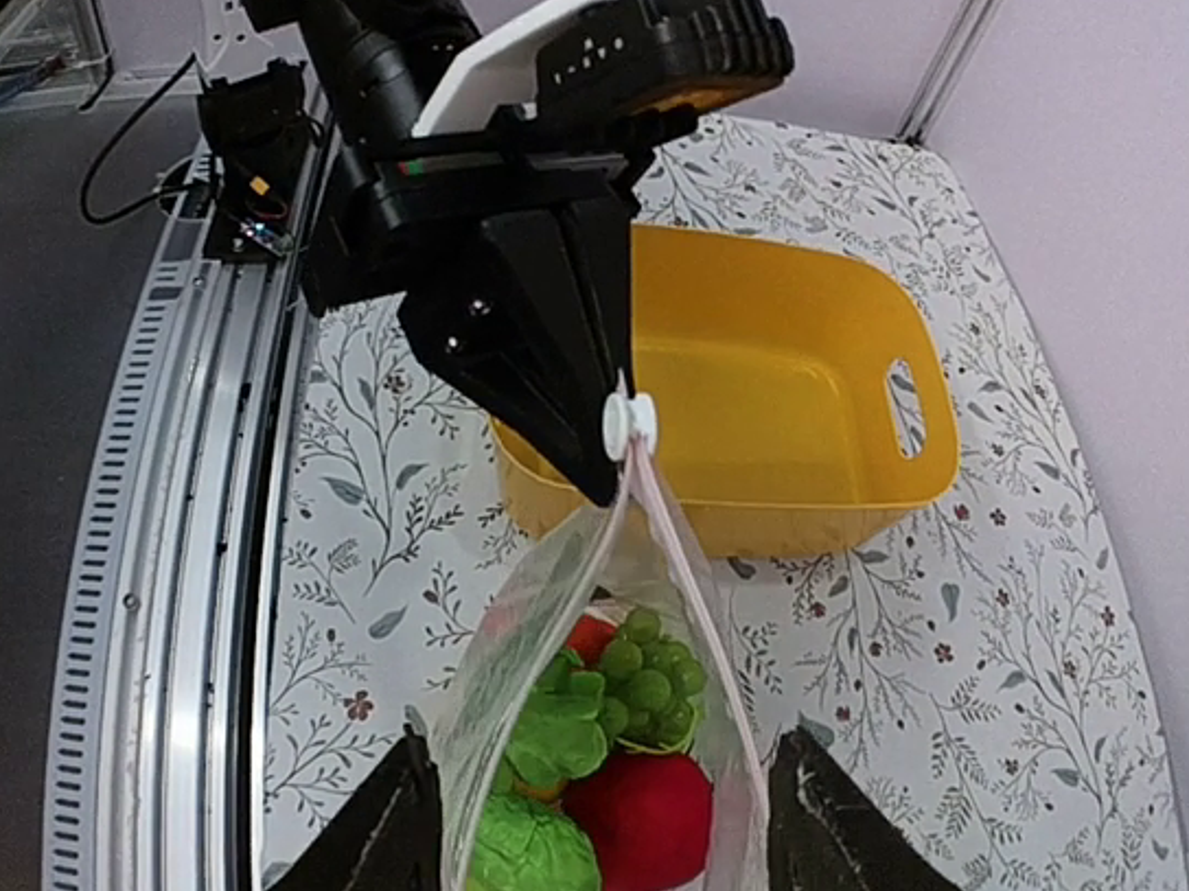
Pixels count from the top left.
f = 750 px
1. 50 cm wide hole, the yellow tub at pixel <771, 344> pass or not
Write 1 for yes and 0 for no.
1
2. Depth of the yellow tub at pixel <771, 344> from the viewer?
Somewhere near 60.6 cm.
